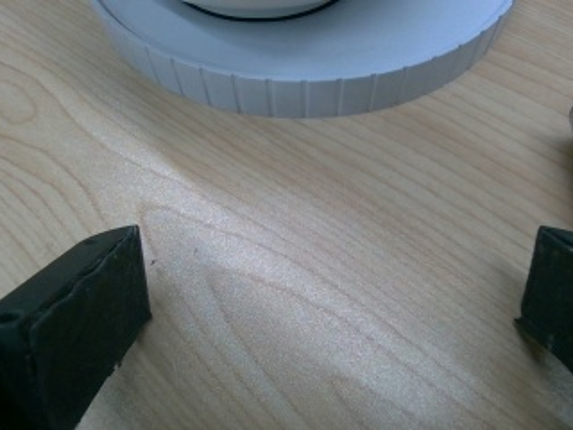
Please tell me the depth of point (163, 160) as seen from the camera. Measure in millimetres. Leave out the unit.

117

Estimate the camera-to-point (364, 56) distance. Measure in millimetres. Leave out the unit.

115

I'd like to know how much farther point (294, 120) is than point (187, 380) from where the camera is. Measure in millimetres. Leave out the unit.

34

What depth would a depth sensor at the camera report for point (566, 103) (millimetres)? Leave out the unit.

122

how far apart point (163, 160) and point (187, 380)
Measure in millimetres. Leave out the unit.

62

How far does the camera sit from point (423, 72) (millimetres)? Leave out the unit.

116

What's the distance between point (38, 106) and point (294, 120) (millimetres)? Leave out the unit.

83

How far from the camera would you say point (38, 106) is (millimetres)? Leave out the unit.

128

